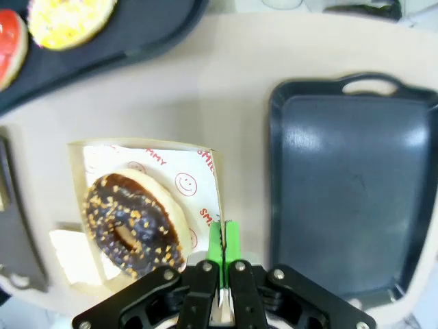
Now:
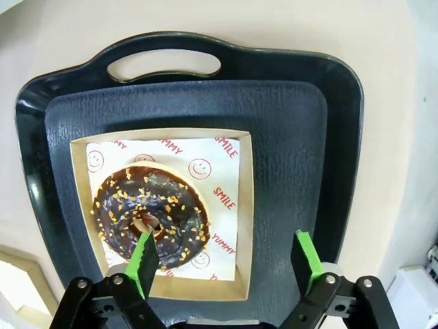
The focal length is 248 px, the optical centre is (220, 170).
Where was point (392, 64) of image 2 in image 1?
out of view
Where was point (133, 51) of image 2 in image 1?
[364, 78]
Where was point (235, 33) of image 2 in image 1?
[392, 74]
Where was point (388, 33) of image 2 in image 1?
out of view
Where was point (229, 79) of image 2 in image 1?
[392, 98]
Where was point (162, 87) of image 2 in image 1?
[363, 99]
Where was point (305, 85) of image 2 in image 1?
[419, 102]
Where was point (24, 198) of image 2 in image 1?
[235, 176]
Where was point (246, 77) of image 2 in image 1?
[399, 98]
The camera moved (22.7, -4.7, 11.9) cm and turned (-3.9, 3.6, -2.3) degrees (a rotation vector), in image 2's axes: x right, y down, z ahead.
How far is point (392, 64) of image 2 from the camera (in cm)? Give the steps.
Match in image 1: out of view, so can't triangulate
Estimated depth ≈ 16.5 cm
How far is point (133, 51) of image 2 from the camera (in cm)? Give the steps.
Match in image 1: (364, 78)
Lens distortion: too large to triangulate
Estimated depth ≈ 14.5 cm
